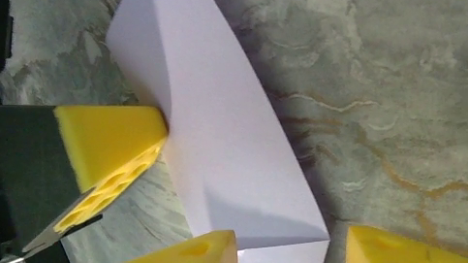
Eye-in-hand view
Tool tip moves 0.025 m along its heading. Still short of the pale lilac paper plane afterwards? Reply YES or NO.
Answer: YES
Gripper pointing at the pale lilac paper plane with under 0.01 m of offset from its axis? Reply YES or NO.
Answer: NO
